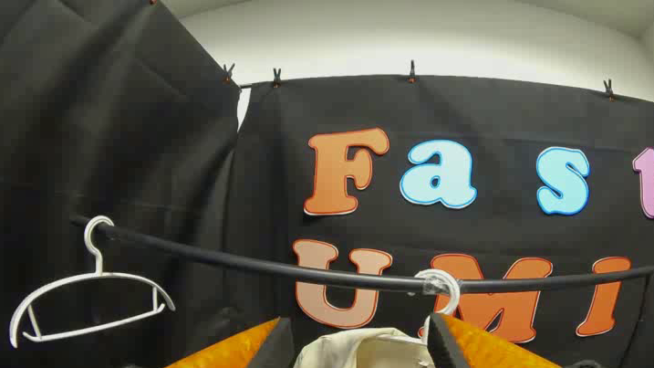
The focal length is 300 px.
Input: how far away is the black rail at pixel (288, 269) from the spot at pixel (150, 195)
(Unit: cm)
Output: About 65.3 cm.
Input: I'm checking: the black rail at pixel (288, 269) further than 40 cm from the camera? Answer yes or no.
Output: No.
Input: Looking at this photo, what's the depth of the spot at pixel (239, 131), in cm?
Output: About 114.7 cm.
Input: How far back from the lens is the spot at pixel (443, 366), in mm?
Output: About 99 mm.
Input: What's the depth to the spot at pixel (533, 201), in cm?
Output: About 70.6 cm.
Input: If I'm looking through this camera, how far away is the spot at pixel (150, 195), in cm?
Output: About 73.0 cm.
